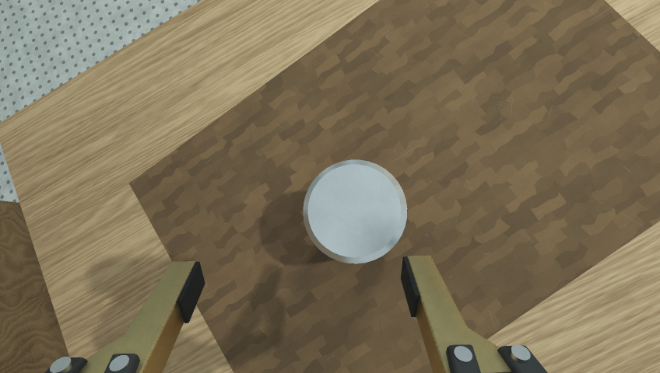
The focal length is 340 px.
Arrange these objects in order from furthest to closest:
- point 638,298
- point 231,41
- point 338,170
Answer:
1. point 231,41
2. point 638,298
3. point 338,170

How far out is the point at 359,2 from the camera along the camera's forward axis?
1.212 feet

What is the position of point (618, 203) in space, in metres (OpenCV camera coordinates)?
(0.253, 0.015, 0.302)

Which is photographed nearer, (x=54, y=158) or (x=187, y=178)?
(x=187, y=178)

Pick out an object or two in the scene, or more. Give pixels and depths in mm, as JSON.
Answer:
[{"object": "can", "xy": [355, 211], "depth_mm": 213}]

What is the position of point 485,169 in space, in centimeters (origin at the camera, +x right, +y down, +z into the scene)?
(14.6, -1.6, 32.3)

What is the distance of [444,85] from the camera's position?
0.341 meters

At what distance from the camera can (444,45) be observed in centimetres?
34.8

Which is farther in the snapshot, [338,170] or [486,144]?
[486,144]

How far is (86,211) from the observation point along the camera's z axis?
1.244 ft

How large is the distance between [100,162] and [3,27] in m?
1.901

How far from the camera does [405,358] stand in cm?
30.8

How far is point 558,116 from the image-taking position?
321 mm

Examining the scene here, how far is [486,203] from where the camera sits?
0.318m

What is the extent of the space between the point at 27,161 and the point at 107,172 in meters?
0.108

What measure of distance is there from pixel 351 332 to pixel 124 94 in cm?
36.1

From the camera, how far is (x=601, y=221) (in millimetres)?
302

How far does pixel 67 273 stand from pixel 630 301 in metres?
0.543
